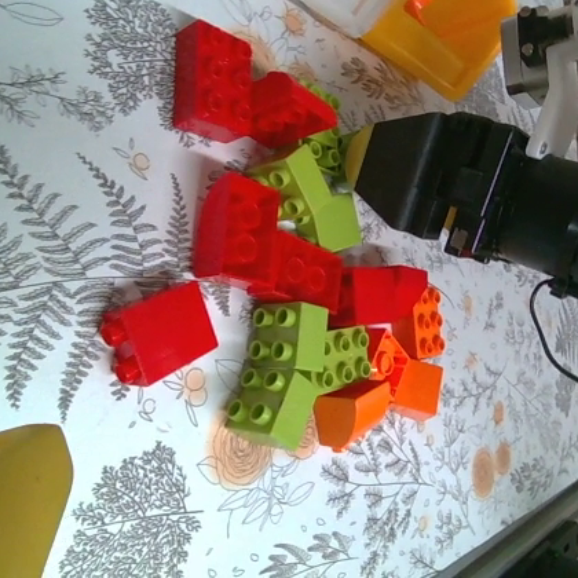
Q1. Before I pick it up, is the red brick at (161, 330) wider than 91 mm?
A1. no

